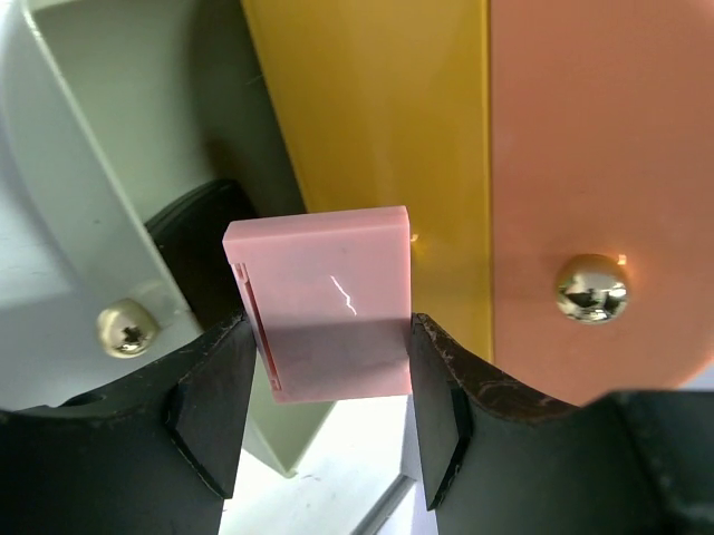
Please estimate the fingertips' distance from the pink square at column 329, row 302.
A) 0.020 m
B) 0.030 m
A) 0.020 m
